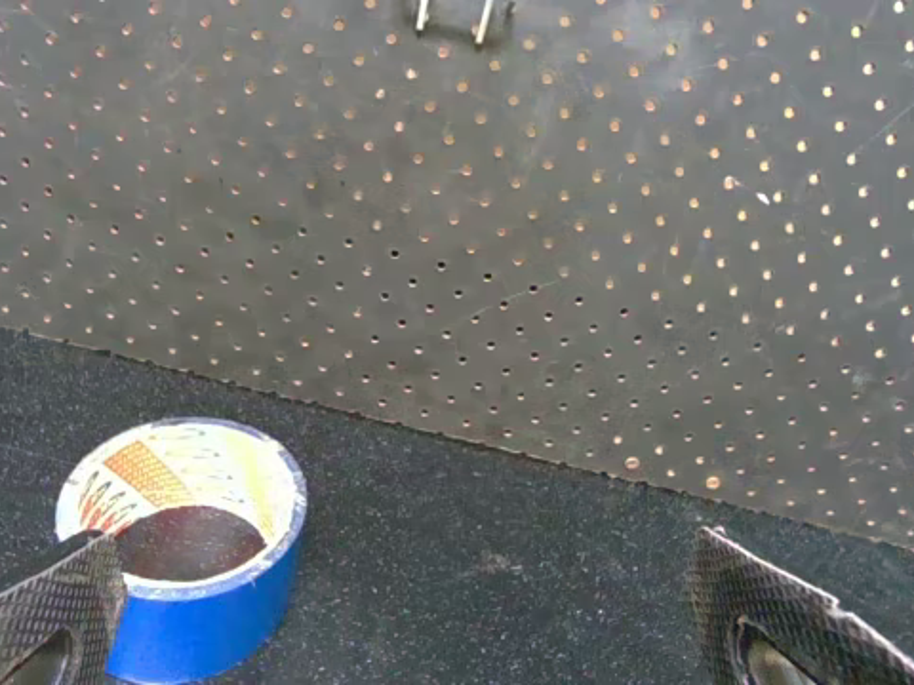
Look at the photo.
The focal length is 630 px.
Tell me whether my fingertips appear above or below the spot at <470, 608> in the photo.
In the photo, the fingertips are above the spot at <470, 608>.
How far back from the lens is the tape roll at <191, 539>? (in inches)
10.9 in, roughly.
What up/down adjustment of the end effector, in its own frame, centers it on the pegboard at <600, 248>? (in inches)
Move 1.4 in down.
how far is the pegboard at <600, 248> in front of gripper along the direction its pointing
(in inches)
I'd say 9.6 in.
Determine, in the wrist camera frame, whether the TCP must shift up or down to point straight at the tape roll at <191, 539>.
Down, in the camera frame.
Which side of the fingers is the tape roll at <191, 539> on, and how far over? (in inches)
From here, 3.9 in to the left.
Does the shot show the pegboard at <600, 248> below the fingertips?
No.
